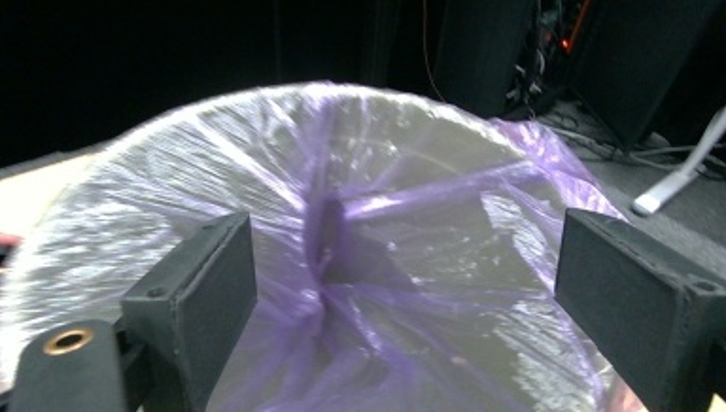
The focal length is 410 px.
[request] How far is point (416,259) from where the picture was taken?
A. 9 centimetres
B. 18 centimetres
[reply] B
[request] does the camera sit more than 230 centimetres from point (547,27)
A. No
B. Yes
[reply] A
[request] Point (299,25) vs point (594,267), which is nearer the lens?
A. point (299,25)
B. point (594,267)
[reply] B
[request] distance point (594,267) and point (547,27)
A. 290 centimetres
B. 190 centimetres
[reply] B
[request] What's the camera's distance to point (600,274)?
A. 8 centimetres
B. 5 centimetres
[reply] A
